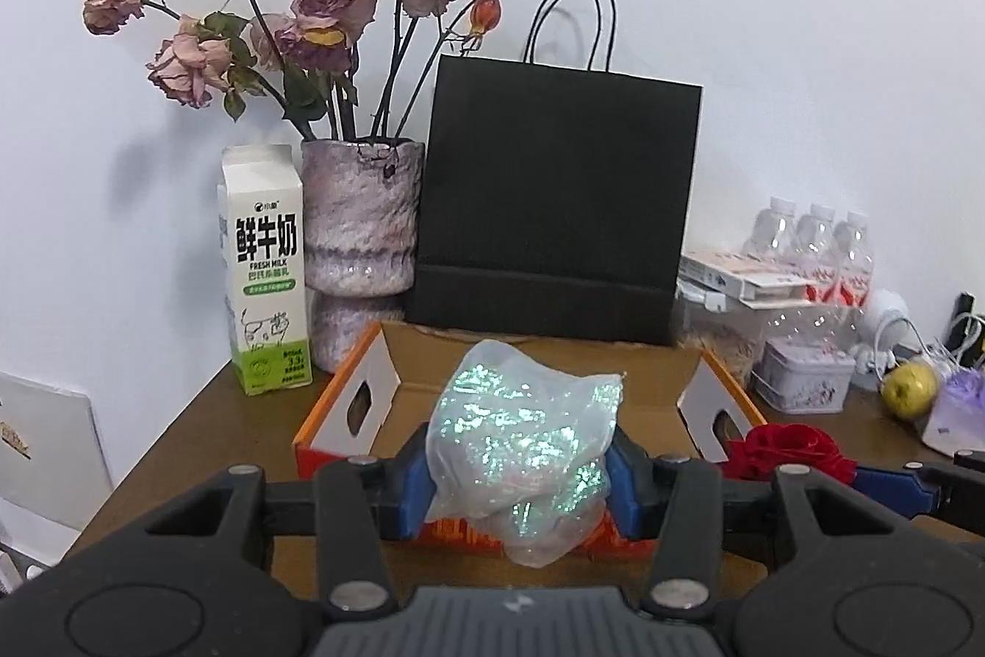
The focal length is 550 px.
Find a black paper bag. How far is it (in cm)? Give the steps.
Position in the image: (558, 176)
Opposite edges: (537, 334), (570, 69)
Span in the image = sqrt((570 - 537)^2 + (334 - 69)^2) = 267 px
Physical span: about 25.7 cm
Distance from the camera = focal length * physical span / span in the image = 550 * 25.7 / 267 = 52.9 cm
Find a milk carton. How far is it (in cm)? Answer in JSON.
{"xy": [259, 193], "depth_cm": 44.2}
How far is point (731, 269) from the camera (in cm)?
53.8
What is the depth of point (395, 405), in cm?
50.4
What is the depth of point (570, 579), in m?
0.32
